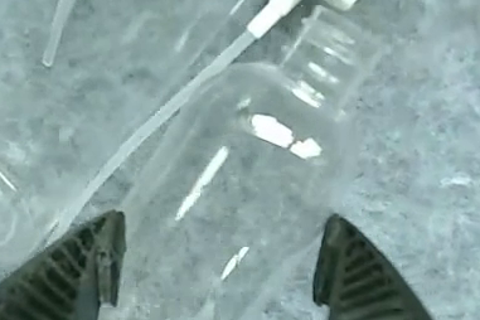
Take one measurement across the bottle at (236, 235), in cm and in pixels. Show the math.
Actual size ≈ 4.8 cm
Edges: (138, 173), (290, 270)
Apparent size = √((290 - 138)² + (270 - 173)²) = 180 px
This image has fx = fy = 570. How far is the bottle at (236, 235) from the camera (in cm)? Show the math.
Distance = focal length · actual size / apparent size = 570 · 4.8 / 180 = 15.2 cm
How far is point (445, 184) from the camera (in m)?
0.144
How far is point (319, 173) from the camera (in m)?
0.146
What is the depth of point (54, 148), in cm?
15.1
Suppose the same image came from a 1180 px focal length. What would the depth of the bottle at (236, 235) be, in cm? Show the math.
Distance = focal length · actual size / apparent size = 1180 · 4.8 / 180 = 31.5 cm
